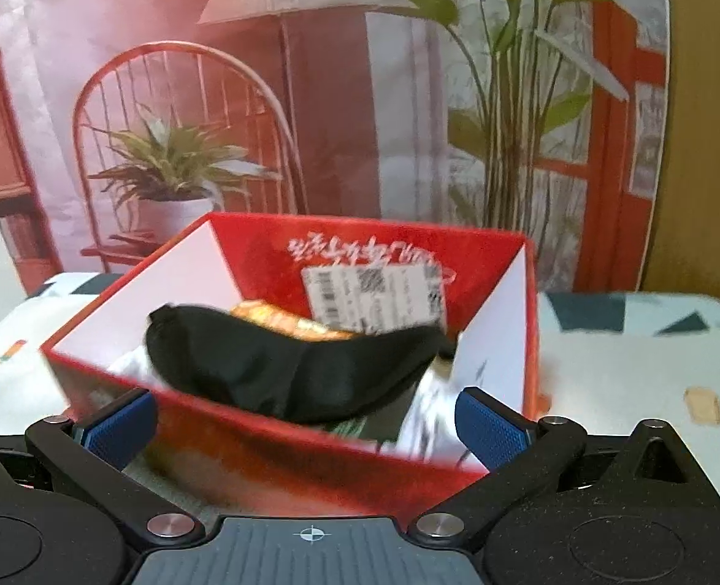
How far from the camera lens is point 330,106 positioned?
56.2 centimetres

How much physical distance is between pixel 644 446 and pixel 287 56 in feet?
1.92

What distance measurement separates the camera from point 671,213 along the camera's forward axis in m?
0.52

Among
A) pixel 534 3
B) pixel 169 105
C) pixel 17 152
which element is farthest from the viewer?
pixel 17 152

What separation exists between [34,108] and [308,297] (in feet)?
2.13

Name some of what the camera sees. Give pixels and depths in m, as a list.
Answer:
- open red cardboard box (243, 444): 0.216 m
- printed backdrop (267, 70): 0.545 m

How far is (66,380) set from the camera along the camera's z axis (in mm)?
261

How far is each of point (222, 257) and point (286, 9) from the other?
12.97 inches

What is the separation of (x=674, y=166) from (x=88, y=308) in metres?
0.68

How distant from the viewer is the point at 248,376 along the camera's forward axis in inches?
11.30

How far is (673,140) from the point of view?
1.547ft

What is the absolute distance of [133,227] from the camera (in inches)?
28.67

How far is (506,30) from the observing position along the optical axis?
0.46m

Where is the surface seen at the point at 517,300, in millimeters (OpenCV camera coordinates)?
(109, 6, 303)

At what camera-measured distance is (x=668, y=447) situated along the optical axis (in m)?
0.07

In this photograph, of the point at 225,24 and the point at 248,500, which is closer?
the point at 248,500

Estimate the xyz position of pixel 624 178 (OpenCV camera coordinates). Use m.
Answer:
(0.357, -0.148, 0.526)

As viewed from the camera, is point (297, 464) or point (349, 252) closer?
point (297, 464)
